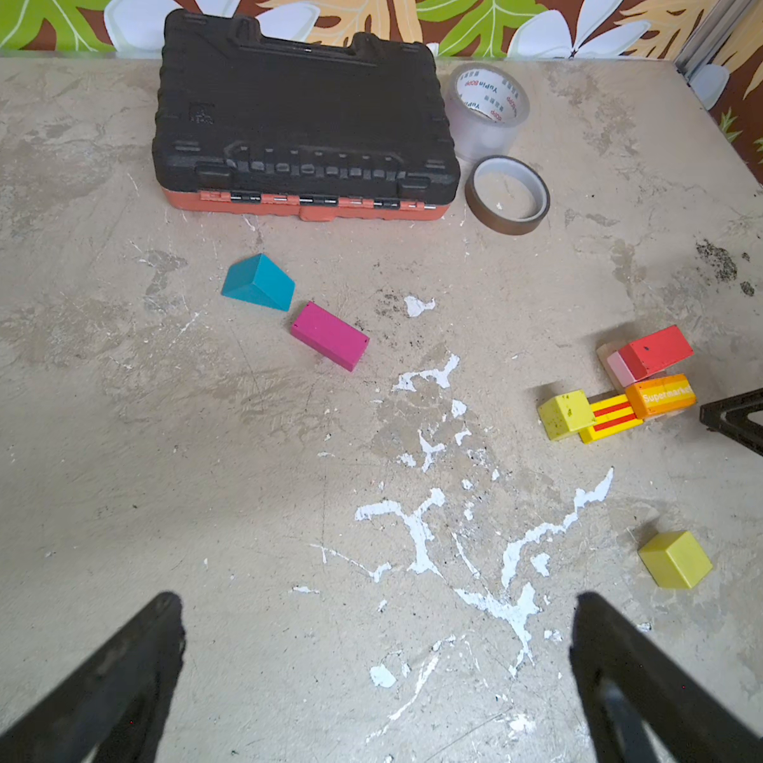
**Would sliding the magenta block at column 319, row 329 a little leftward in the image bring it nearer to the yellow cube at column 675, row 560?
1: yes
2: no**
2: no

**Does the yellow cube at column 675, row 560 need a bigger clear spot on the shelf than the black case at column 276, row 115 before the robot sets it down?
1: no
2: yes**
1: no

**Which would be the incorrect pick if the instruction was 'take the one on the left in this view', the red block at column 662, row 348 or the magenta block at column 319, row 329?
1: the red block
2: the magenta block**
1: the red block

